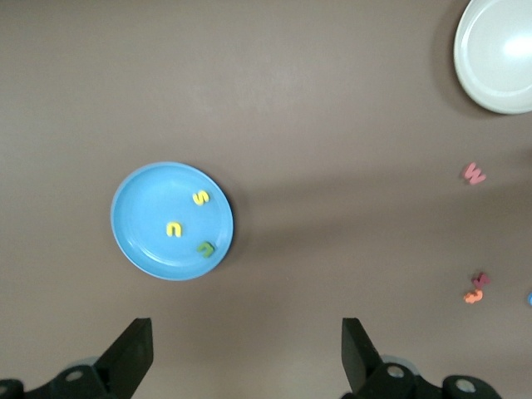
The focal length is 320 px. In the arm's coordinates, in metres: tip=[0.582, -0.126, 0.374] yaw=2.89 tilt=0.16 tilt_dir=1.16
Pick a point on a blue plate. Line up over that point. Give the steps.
Blue plate: pixel (170, 214)
Going straight down, the gripper lands at: (267, 185)
Error right in the image ~ -0.162 m
Error up in the image ~ -0.044 m
Image right, in the arm's axes = (cos(yaw), sin(yaw)) = (cos(2.89), sin(2.89)) = (-0.969, 0.249)
Image up, in the arm's axes = (-sin(yaw), cos(yaw)) = (-0.249, -0.969)
Move = error right * image right + error up * image up = -0.162 * (-0.969, 0.249) + (-0.044) * (-0.249, -0.969) = (0.168, 0.002) m
New position = tip + move = (0.582, -0.126) + (0.168, 0.002) = (0.750, -0.124) m
Length of the move = sqrt(0.168**2 + 0.002**2) = 0.168 m
Already lined up (within 0.02 m)? 0.168 >= 0.02, so no
